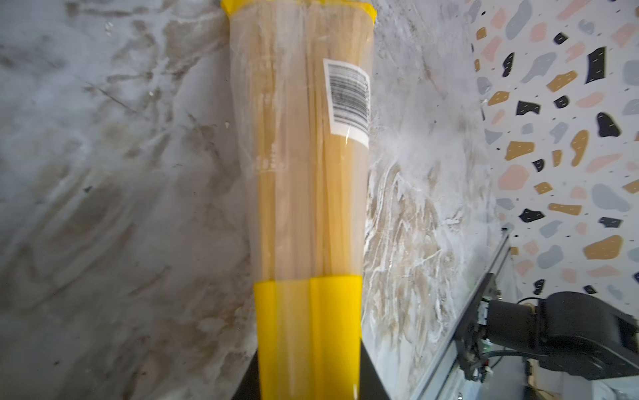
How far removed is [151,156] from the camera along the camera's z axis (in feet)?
0.35

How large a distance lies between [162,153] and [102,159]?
22 millimetres

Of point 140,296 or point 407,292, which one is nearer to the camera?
point 140,296

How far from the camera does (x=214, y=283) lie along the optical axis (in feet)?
0.39

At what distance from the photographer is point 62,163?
88 mm

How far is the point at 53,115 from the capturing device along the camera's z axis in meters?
0.09

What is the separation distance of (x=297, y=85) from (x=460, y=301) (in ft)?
1.24

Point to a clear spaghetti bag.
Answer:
(304,166)

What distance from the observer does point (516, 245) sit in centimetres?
57.1

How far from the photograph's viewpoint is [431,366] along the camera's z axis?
0.869ft

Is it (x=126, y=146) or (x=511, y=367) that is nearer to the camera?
(x=126, y=146)

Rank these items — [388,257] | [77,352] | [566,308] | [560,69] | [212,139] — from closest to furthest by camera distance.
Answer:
[77,352], [212,139], [388,257], [566,308], [560,69]

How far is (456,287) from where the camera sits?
1.080ft

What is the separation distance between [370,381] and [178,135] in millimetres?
128

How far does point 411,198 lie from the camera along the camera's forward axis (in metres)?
0.26

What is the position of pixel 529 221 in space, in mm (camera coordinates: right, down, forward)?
(519, 25, 543)

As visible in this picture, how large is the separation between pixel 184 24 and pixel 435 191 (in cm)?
30.8

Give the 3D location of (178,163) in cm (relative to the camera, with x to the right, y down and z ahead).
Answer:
(-6.9, -2.2, 11.3)
